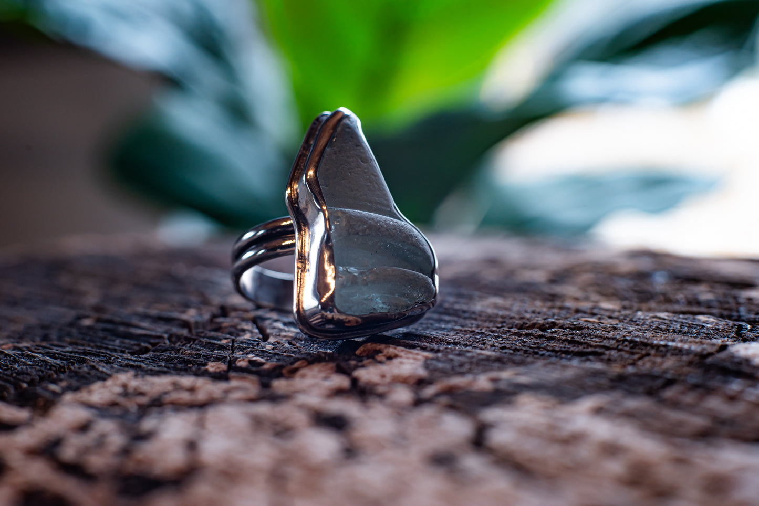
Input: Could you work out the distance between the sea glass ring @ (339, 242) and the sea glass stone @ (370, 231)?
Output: 0.5 centimeters
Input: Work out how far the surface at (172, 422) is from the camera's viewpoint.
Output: 6.7 centimeters
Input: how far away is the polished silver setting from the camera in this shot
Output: 8.3 centimeters
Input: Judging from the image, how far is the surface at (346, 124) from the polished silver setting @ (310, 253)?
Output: 2.0 centimeters
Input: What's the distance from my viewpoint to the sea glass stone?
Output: 8.5 centimeters
